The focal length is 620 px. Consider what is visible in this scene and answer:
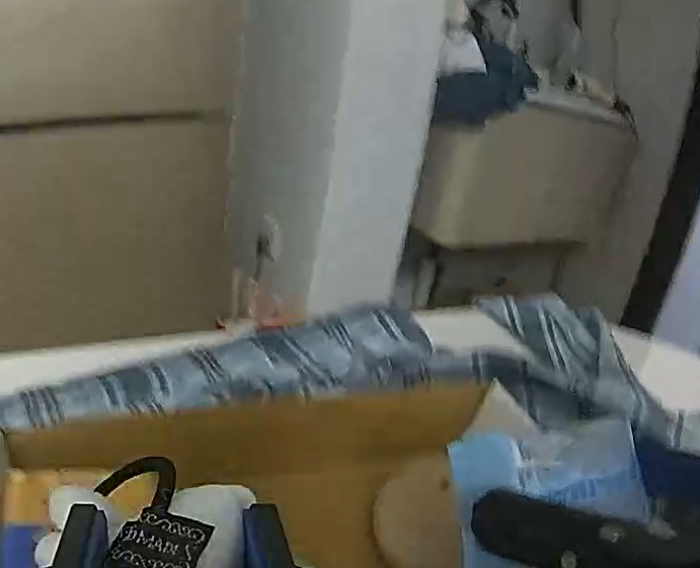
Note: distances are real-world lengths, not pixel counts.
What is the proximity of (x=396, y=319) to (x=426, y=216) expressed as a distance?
1.138 meters

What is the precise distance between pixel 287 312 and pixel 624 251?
1.256m

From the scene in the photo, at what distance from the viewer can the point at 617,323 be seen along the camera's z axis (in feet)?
6.793

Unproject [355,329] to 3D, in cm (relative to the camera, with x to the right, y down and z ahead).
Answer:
(0.4, 3.0, 41.8)

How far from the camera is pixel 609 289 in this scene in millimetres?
2085

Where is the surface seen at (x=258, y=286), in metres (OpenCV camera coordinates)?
(-0.219, 0.005, 1.494)

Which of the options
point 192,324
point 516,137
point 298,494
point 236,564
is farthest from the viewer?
point 516,137

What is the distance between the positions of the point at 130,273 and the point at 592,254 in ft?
5.468

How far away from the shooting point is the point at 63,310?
1000 mm

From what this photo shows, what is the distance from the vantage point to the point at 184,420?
243 mm

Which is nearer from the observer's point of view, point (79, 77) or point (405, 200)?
point (79, 77)

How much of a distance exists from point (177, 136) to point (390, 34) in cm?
50.7

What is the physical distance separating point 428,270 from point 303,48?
0.999 meters

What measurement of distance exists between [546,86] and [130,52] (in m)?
1.414

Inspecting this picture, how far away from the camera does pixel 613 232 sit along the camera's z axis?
2.039 meters

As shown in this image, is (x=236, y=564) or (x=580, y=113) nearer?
(x=236, y=564)

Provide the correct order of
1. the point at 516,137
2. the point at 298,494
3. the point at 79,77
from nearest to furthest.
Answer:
1. the point at 298,494
2. the point at 79,77
3. the point at 516,137

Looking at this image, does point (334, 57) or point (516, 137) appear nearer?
point (334, 57)

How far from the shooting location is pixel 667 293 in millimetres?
1919

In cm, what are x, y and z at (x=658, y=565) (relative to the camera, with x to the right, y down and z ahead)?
(7.0, 5.5, 11.2)

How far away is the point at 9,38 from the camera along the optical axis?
758mm

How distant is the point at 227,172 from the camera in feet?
3.472

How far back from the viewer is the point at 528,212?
165.0 centimetres
